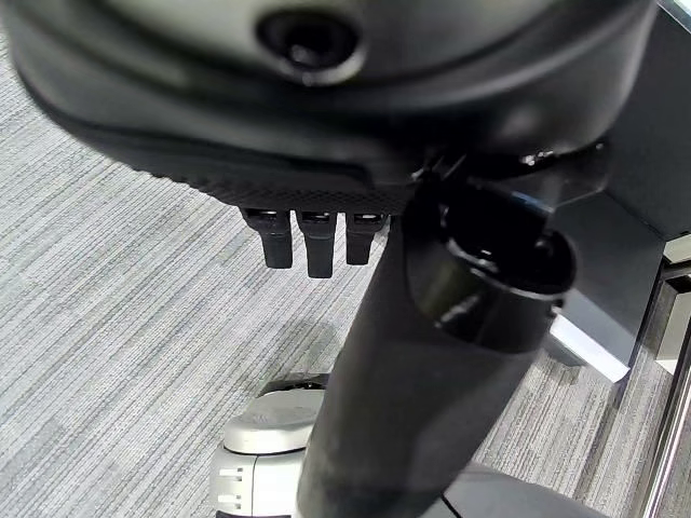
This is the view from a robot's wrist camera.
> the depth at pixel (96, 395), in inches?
20.7 in.
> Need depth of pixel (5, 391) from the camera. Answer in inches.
19.5 in.
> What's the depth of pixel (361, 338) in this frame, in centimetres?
8.3 cm.
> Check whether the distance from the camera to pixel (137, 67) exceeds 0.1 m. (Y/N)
N.
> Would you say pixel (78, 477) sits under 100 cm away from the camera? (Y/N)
Y.
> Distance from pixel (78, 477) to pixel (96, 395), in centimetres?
11.8 cm.
